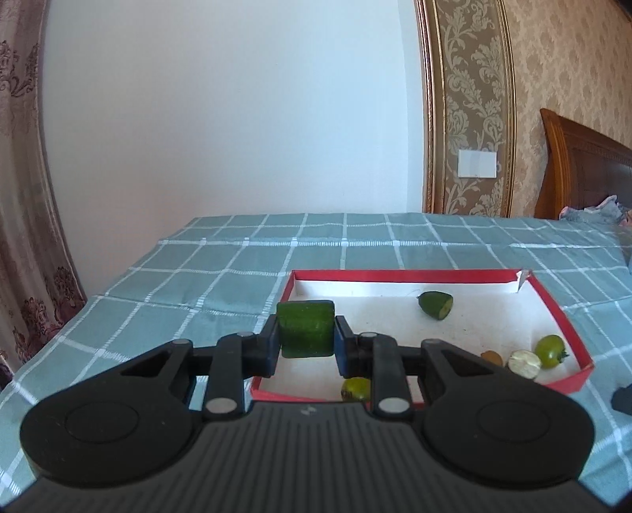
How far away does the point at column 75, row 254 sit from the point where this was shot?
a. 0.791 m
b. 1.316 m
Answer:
a
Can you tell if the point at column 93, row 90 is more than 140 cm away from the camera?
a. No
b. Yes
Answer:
a
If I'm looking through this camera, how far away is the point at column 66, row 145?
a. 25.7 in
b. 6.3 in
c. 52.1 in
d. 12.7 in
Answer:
a
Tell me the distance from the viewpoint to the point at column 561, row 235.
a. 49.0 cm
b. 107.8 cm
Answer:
a
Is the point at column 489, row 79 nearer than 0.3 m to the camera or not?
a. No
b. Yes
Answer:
a
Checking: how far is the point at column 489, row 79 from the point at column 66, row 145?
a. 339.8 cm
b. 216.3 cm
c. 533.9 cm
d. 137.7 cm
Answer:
d
